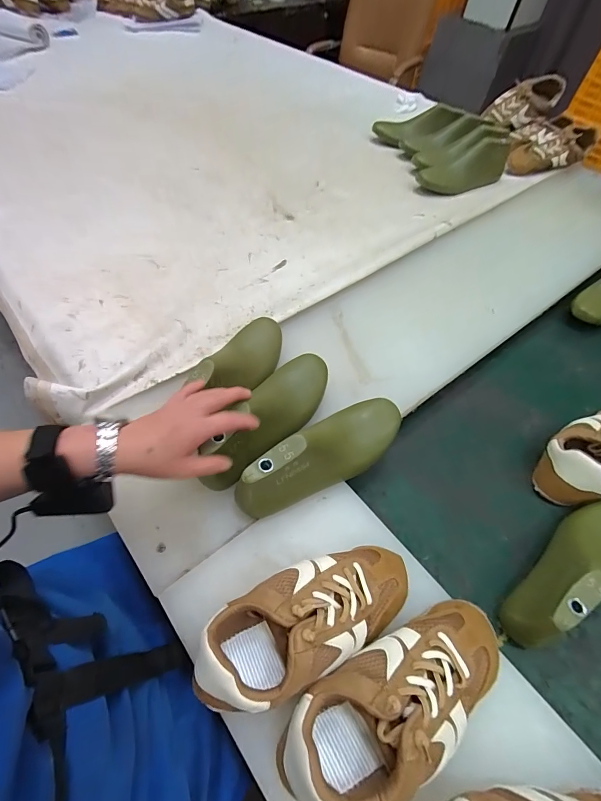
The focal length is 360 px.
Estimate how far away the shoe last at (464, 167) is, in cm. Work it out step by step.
Edges: (416, 180), (510, 148)
Actual span ≈ 22.4 cm
Span in pixels = √((510 - 416)² + (180 - 148)²) = 99 px
Distance = focal length × actual span / span in pixels = 360 × 22.4 / 99 = 81.5 cm
